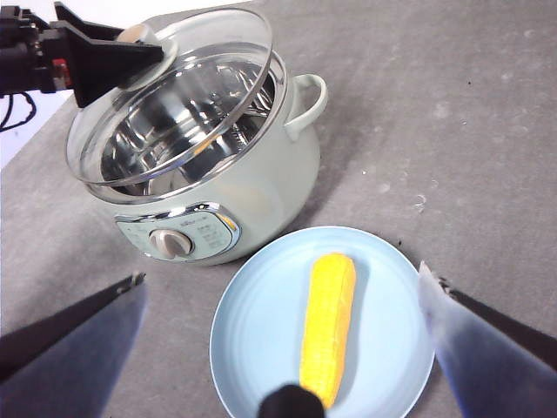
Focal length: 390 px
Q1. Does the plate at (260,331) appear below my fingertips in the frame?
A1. Yes.

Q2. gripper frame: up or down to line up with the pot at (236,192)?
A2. For pointing at the pot at (236,192), the required vertical shift in the gripper's frame is down.

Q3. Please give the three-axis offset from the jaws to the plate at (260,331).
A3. 2.3 cm left, 17.3 cm down and 19.2 cm forward.

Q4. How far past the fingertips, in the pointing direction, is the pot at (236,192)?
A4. Approximately 22.2 cm.

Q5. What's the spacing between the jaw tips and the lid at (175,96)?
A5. The fingertips are 39.8 cm from the lid at (175,96).

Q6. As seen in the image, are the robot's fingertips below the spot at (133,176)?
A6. Yes.

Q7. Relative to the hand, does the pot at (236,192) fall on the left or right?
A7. left

